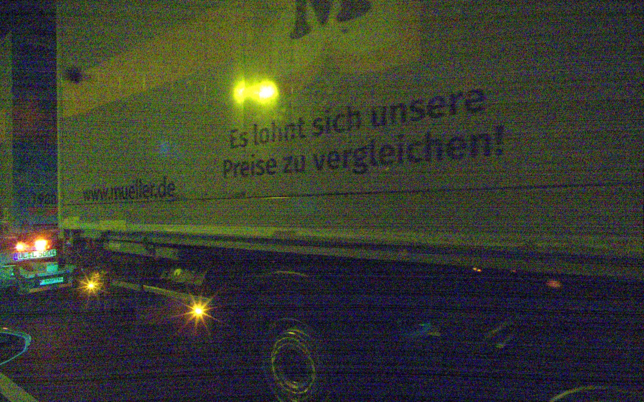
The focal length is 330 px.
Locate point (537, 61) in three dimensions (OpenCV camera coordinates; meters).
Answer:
(0.81, -0.53, 1.24)

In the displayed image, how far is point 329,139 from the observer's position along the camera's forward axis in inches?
72.2

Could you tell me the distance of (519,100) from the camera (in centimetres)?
129

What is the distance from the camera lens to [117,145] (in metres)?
3.14

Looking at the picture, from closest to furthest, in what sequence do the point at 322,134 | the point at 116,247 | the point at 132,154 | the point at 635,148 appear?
the point at 635,148, the point at 322,134, the point at 132,154, the point at 116,247

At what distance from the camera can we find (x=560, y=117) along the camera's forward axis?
123 cm

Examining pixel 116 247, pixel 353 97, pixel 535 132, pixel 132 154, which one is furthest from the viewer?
pixel 116 247

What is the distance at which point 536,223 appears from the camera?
1.28 metres

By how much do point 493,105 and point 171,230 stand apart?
2.29m

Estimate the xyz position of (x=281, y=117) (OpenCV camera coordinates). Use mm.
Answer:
(-259, -544, 2078)

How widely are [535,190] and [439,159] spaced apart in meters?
0.40

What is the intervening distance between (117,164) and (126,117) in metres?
0.43

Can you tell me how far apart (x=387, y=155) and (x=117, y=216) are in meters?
2.71

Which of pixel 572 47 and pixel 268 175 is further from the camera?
pixel 268 175

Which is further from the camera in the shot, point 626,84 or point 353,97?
point 353,97

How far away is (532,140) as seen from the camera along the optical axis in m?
1.27

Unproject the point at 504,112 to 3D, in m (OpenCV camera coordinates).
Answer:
(0.73, -0.37, 1.33)

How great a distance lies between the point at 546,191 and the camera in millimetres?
1254

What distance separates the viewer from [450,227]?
4.74 ft

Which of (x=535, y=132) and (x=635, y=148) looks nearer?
(x=635, y=148)

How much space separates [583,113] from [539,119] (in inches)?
5.4

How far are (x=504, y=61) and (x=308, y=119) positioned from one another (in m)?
1.03

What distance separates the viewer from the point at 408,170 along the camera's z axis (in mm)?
1612
